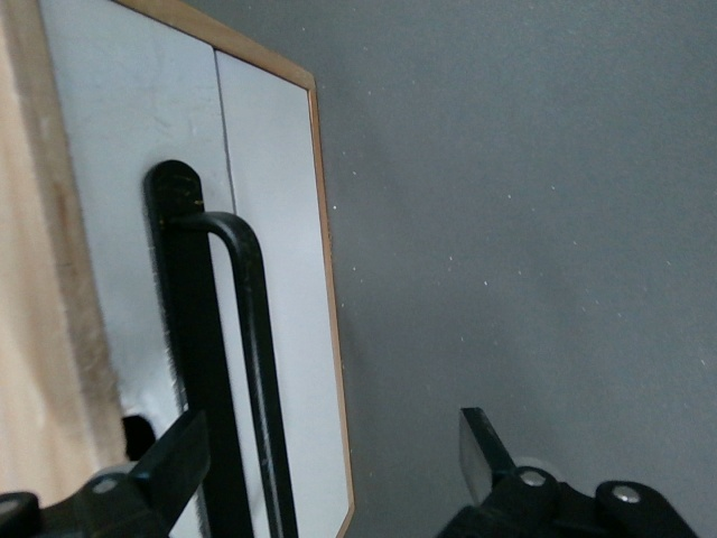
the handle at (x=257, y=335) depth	17.0 centimetres
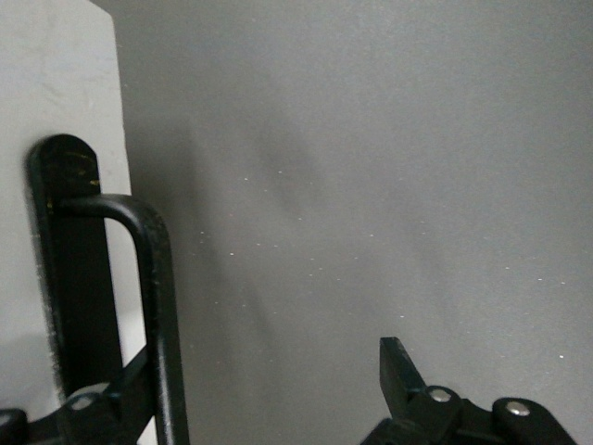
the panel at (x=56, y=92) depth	13.5 centimetres
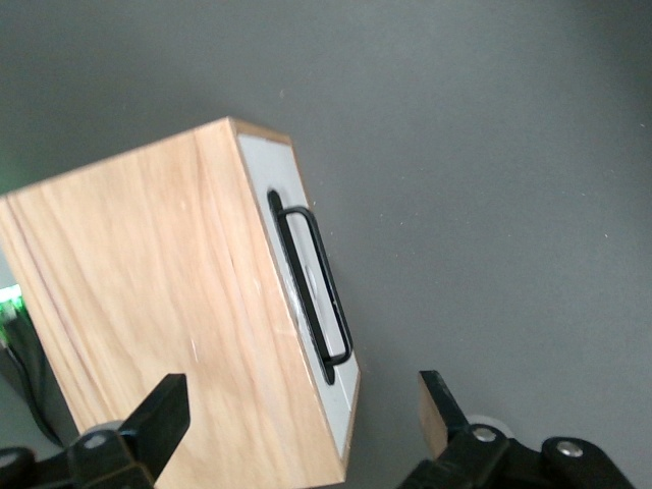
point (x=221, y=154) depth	32.5 centimetres
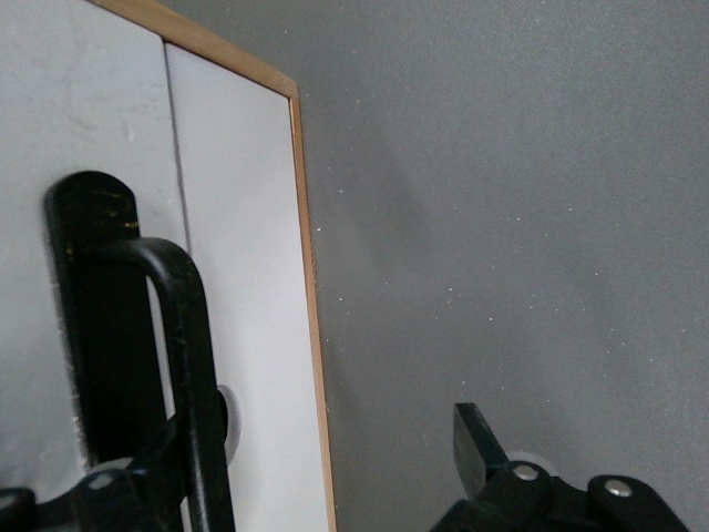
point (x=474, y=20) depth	23.6 centimetres
